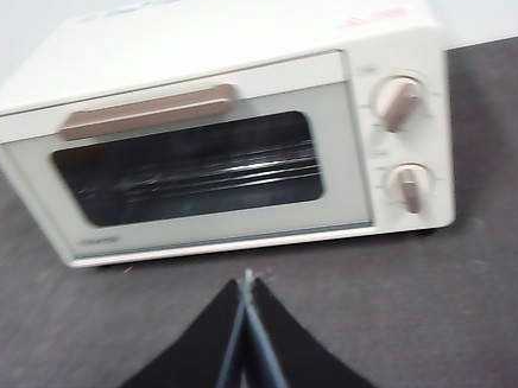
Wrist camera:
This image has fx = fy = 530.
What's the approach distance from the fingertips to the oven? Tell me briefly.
28.9 cm forward.
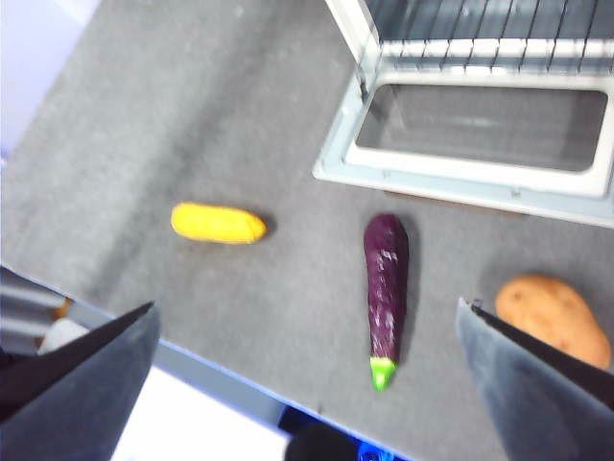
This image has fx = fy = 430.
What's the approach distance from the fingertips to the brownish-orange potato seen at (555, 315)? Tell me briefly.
16.0 cm forward.
